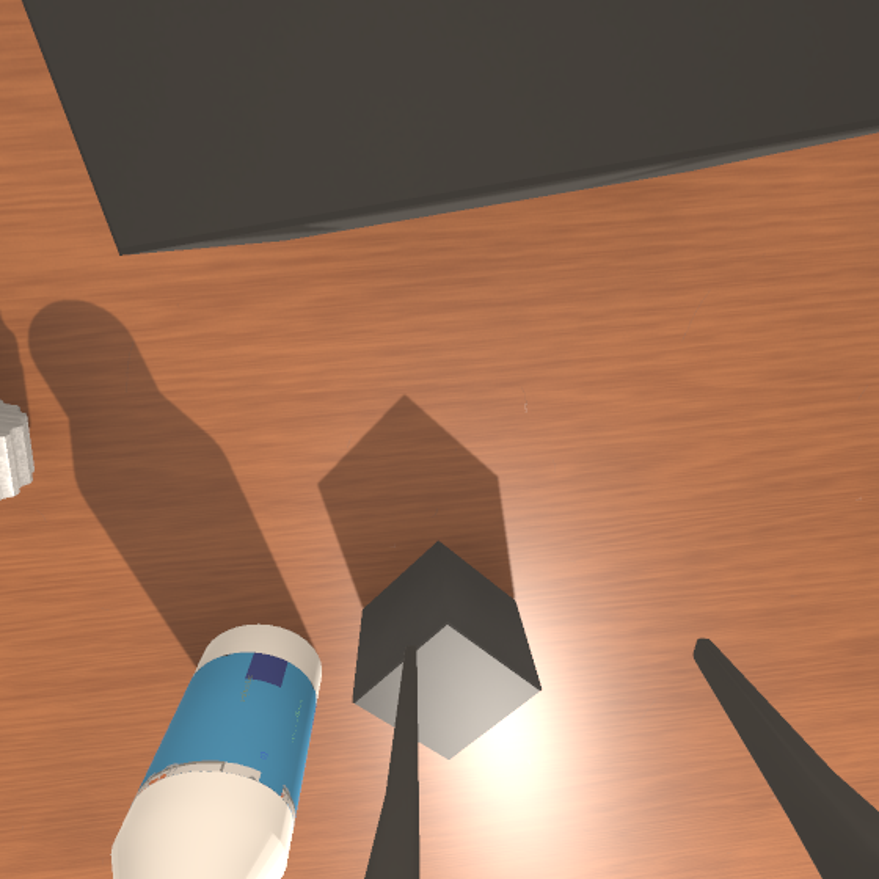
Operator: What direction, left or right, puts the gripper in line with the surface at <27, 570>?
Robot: left
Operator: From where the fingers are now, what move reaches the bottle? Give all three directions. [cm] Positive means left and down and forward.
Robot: (+8.8, +7.4, +3.2)
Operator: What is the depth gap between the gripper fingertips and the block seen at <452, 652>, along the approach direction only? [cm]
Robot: 4.6
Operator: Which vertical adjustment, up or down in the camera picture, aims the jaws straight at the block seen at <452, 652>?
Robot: down
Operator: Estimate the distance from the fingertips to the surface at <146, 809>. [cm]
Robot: 13.3
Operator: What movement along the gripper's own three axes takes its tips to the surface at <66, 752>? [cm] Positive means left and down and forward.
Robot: (+19.0, +14.2, +9.0)
